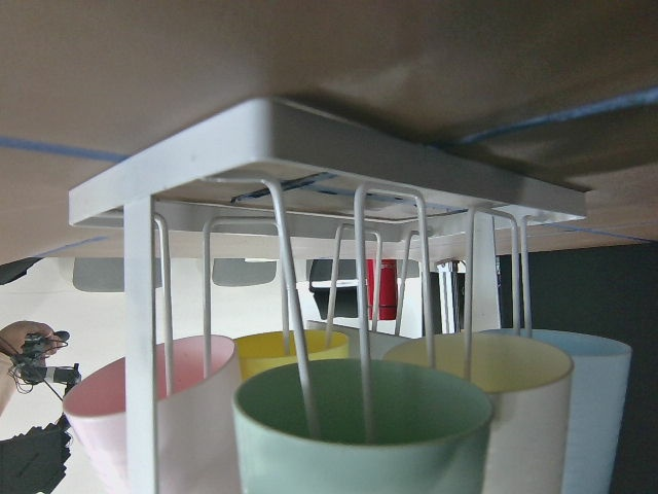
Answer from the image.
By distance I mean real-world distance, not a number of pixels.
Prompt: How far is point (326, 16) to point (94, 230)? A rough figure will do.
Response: ~286 millimeters

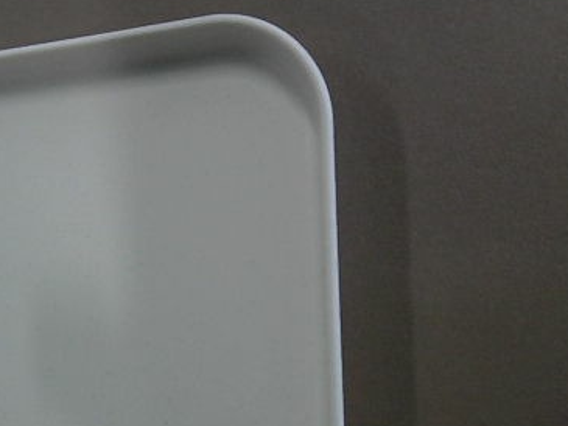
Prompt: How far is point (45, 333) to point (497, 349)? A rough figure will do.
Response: ~138 millimeters

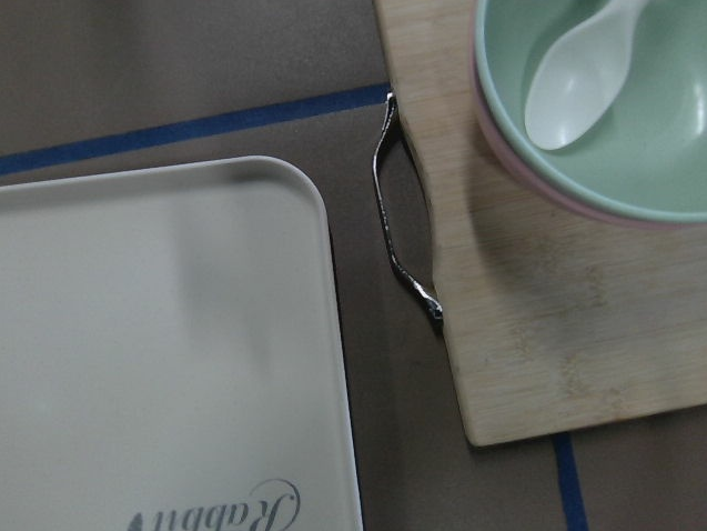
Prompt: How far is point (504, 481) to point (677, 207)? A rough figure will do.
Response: ~148 millimeters

